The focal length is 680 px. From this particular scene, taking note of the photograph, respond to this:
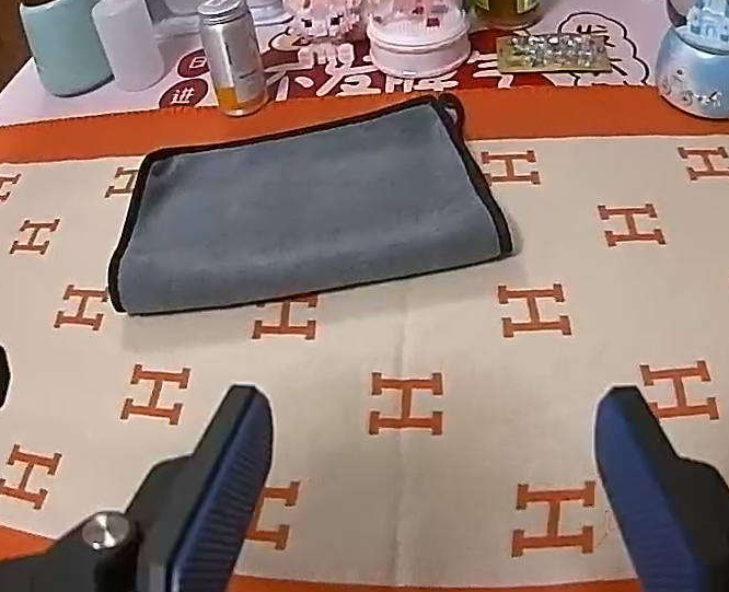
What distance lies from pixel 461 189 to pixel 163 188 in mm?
258

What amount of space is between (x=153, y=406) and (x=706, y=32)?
1.789 feet

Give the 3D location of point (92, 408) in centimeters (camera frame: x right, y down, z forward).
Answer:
(-19.5, 8.3, 44.9)

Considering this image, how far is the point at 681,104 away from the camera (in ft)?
1.782

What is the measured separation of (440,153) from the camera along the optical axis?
1.772 ft

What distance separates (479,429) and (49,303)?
359 mm

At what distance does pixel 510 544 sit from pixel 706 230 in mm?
288

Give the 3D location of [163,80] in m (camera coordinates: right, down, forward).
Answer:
(-0.233, -0.239, 0.713)

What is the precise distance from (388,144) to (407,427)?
0.851 ft

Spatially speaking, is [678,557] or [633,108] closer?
[678,557]

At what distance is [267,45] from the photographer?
0.729 meters

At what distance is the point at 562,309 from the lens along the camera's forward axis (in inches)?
17.60

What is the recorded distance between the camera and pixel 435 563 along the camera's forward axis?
353mm

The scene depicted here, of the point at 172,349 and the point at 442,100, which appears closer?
the point at 172,349

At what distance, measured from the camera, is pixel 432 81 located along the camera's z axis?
0.638m

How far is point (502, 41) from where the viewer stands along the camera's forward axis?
0.662 m

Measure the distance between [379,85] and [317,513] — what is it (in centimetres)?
42.9

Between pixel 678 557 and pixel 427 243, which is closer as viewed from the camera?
pixel 678 557

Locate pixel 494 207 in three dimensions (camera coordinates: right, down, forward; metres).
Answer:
(0.094, -0.064, 0.475)

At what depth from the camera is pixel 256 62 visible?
61.4 cm

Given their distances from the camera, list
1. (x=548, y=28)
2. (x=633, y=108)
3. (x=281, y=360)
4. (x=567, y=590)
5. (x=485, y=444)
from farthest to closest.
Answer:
(x=548, y=28) > (x=633, y=108) > (x=281, y=360) > (x=485, y=444) > (x=567, y=590)

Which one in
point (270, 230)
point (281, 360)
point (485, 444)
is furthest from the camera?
point (270, 230)

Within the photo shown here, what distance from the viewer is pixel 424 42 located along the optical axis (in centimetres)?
61.6
